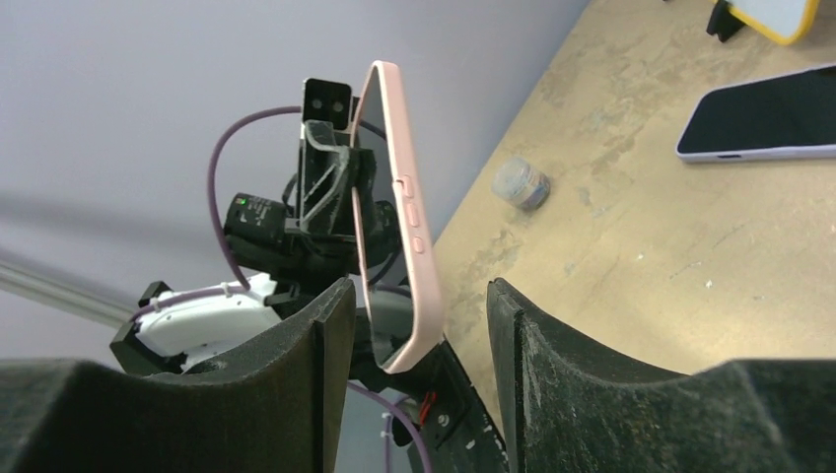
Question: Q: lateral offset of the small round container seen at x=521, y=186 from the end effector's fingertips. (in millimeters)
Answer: Right: 122 mm.

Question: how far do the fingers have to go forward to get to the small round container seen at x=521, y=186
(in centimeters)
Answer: 31.5 cm.

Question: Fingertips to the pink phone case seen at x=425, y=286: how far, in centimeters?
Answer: 0.8 cm.

